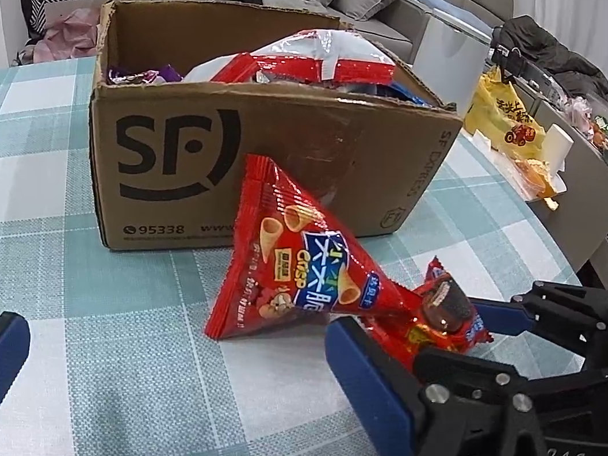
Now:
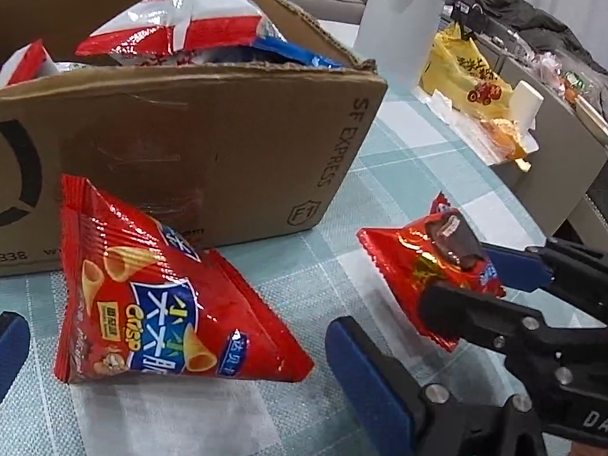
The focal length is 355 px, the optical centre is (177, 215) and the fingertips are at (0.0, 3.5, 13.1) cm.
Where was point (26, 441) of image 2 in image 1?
[179, 393]
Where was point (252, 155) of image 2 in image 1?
[374, 165]
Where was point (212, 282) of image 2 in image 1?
[352, 240]
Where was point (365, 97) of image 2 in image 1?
[449, 130]
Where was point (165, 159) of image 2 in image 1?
[322, 159]
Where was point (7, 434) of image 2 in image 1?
[159, 388]
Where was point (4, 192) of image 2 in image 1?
[197, 168]
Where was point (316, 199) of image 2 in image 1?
[403, 207]
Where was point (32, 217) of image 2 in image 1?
[209, 194]
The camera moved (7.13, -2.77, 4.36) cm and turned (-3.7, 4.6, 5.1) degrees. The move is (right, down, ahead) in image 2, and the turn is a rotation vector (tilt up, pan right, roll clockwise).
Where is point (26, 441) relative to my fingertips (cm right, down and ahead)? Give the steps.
Same point in image 1: (179, 393)
Lens distortion: too large to triangulate
Depth ~ 14.1 cm
Right of the camera ~ -7.6 cm
Down from the camera ~ 11.5 cm
From the fingertips = (right, down, depth) - fingertips = (-7.6, 11.5, 14.1) - (0.0, 3.5, 13.1) = (-7.6, 8.0, 1.0) cm
Between the fingers? no
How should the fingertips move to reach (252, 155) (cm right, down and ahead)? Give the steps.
Same point in image 1: (374, 165)
Lens distortion: too large to triangulate
Depth ~ 16.6 cm
Right of the camera = (x - centre x) * depth / focal length = (252 - 177) * 16.6 / 355 = 3.5 cm
Down from the camera = (y - centre y) * depth / focal length = (155 - 215) * 16.6 / 355 = -2.8 cm
From the fingertips = (right, down, depth) - fingertips = (3.5, -2.8, 16.6) - (0.0, 3.5, 13.1) = (3.5, -6.3, 3.5) cm
Between the fingers? no
